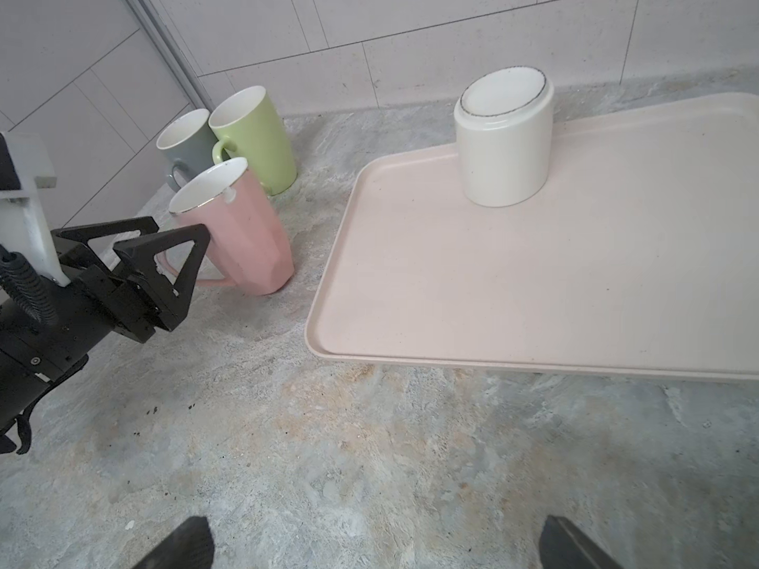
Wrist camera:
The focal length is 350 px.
Operator: Looking at this wrist-camera photo, should the end effector go up or down to be pointed right at the pink mug at column 222, row 200?
Robot: up
Operator: In which lateral direction, left or right, does the white mug at column 504, row 106 sit relative to the gripper?
Robot: right
Operator: fingertips—the beige tray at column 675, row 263 distance? Round it.
Robot: around 12 in
Operator: Is the pink mug at column 222, row 200 to your left, gripper-wise?
Robot: yes
Operator: Given the wrist camera frame, should the end effector be moved up or down to point directly at the white mug at column 504, row 106?
Robot: up
Operator: Ignoring left-right and up-down, how far ahead of the fingers along the tool axis is the pink mug at column 222, row 200? Round it.
Robot: around 10 in
